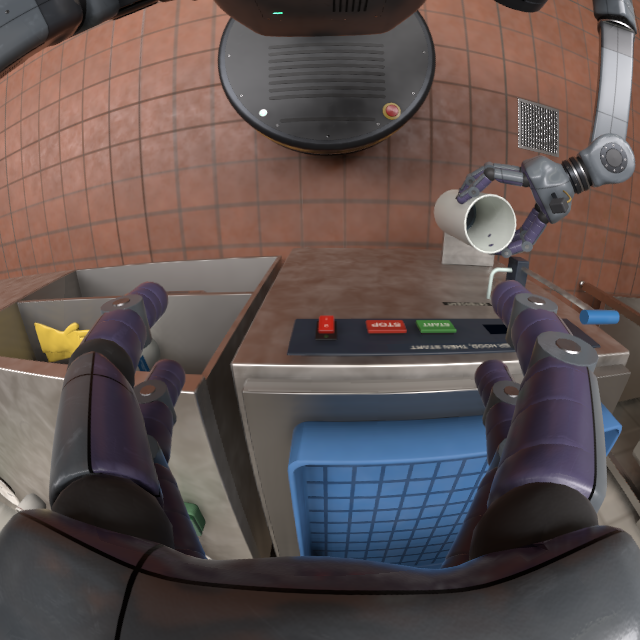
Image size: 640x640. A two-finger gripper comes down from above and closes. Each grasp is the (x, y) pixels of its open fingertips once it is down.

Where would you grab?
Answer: [[378, 113], [405, 108]]

